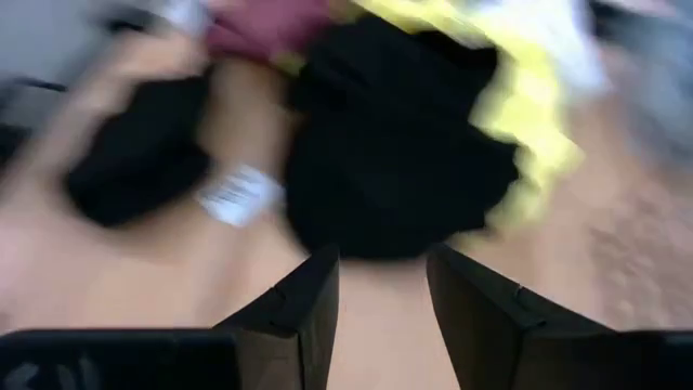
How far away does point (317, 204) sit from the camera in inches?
9.84

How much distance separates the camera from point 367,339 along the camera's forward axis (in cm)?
24.5

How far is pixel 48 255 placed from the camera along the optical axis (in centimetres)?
23.5

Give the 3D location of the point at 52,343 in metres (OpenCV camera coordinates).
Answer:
(-0.030, 0.015, 0.035)

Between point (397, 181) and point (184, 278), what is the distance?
0.530 ft

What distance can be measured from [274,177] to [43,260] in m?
0.166

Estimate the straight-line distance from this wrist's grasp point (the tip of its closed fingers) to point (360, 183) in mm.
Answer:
122

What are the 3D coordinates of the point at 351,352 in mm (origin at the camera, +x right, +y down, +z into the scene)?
(2, 106, 239)

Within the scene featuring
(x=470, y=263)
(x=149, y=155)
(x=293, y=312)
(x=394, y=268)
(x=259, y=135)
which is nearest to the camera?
(x=293, y=312)

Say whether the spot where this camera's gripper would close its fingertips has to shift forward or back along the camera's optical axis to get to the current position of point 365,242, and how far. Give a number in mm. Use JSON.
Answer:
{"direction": "forward", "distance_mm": 135}

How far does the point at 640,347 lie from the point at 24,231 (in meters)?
0.325

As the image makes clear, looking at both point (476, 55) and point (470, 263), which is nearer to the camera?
point (470, 263)

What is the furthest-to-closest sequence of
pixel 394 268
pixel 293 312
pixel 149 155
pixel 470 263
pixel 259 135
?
pixel 259 135, pixel 394 268, pixel 149 155, pixel 470 263, pixel 293 312

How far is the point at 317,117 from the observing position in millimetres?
250

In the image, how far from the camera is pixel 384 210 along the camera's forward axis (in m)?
0.230

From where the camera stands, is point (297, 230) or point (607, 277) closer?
point (297, 230)

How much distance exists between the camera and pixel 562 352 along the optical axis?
1.91 inches

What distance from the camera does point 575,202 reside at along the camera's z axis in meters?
0.344

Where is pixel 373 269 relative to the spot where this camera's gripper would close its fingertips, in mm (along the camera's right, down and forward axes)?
(9, 37, 162)

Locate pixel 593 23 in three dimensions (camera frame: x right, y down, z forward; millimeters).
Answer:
(357, -252, 504)

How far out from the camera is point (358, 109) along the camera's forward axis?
22.8cm

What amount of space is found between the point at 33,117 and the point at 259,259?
8.65 inches

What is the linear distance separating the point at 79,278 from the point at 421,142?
24.3 centimetres

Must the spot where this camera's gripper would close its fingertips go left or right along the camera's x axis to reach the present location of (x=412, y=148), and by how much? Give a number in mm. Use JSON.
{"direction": "right", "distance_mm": 31}

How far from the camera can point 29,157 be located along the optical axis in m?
0.266

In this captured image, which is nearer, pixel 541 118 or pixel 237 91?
pixel 541 118

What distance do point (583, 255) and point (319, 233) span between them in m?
0.242
